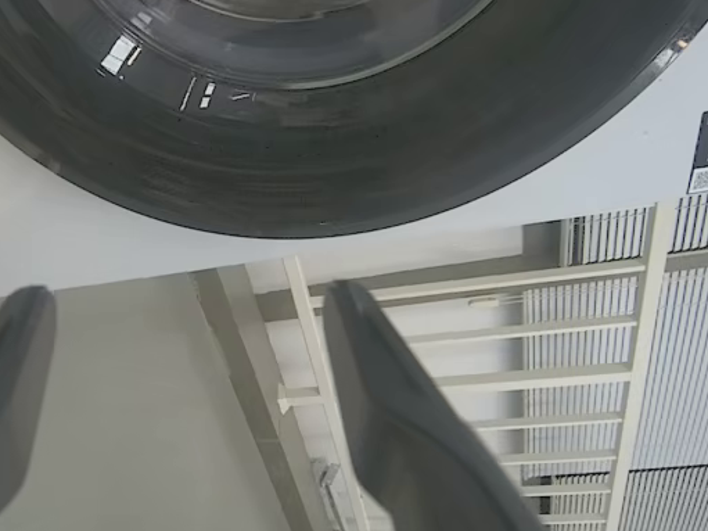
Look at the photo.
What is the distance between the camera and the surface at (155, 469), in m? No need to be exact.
1.23 m
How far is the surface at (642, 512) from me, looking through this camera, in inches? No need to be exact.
101 in
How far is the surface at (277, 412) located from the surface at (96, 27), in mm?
1636 mm
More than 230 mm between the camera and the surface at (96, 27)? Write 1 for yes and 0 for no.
1
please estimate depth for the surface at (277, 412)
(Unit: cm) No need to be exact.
192 cm
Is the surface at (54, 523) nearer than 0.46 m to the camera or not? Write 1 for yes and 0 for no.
0
